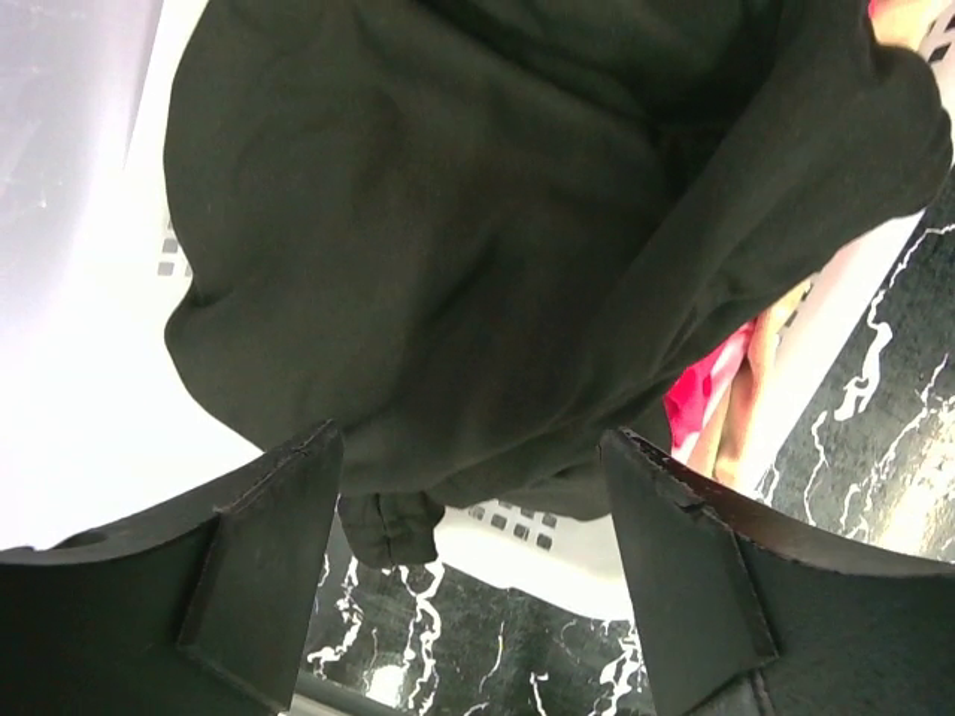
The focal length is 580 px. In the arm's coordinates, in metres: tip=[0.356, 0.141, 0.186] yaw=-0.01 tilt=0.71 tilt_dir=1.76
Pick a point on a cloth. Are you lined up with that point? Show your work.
Cloth: at (469, 223)
Spot straight below the gripper: (483, 420)
Error right in the image: about -0.008 m
Error up in the image: about 0.056 m
Image right, in the arm's axes = (cos(yaw), sin(yaw)) = (cos(-0.01), sin(-0.01)) = (1.000, -0.010)
Image up, in the arm's axes = (-sin(yaw), cos(yaw)) = (0.010, 1.000)
Move = error right * image right + error up * image up = -0.008 * (1.000, -0.010) + 0.056 * (0.010, 1.000) = (-0.007, 0.056) m
New position = tip + move = (0.356, 0.141) + (-0.007, 0.056) = (0.349, 0.197) m
Distance to move = sqrt((-0.007)^2 + 0.056^2) = 0.056 m
Lined up (within 0.02 m)? 0.056 >= 0.02, so no
